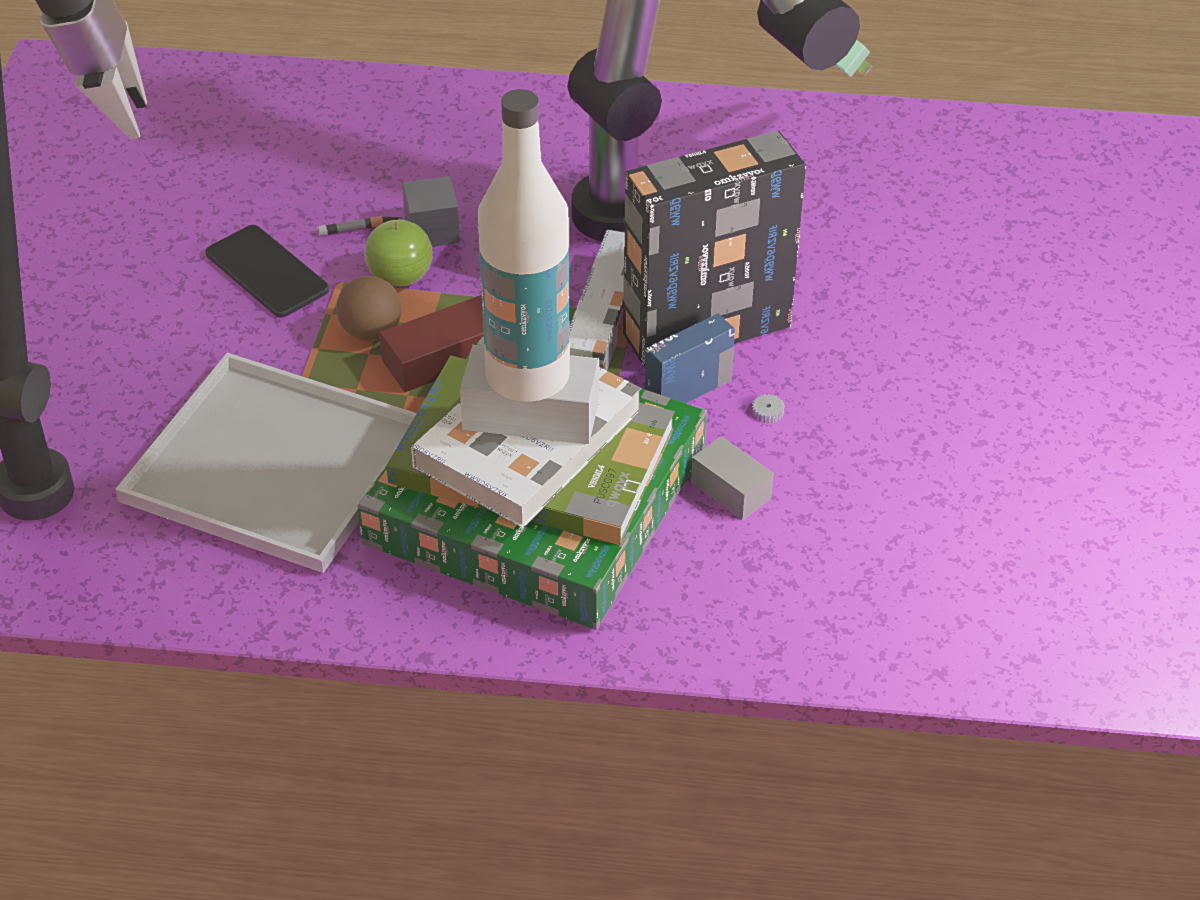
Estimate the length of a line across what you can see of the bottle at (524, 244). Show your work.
Physical size ≈ 7.5 cm
Edges: (479, 246), (568, 244)
Size in pixels = √((568 - 479)² + (246 - 244)²) = 89 px
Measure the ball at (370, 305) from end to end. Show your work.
Physical size ≈ 6.6 cm
Edges: (343, 328), (393, 287)
Size in pixels = √((393 - 343)² + (328 - 287)²) = 65 px
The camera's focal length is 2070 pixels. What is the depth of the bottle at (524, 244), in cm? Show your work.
Distance = focal length · physical size / size in pixels = 2070 · 7.5 / 89 = 174.4 cm
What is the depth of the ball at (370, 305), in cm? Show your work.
Distance = focal length · physical size / size in pixels = 2070 · 6.6 / 65 = 210.2 cm
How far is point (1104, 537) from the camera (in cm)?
196.2
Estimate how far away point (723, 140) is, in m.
2.383
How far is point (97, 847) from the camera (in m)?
2.626
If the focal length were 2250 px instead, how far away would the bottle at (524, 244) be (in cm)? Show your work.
Distance = focal length · physical size / size in pixels = 2250 · 7.5 / 89 = 189.6 cm
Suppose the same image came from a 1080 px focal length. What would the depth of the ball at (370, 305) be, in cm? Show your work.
Distance = focal length · physical size / size in pixels = 1080 · 6.6 / 65 = 109.7 cm
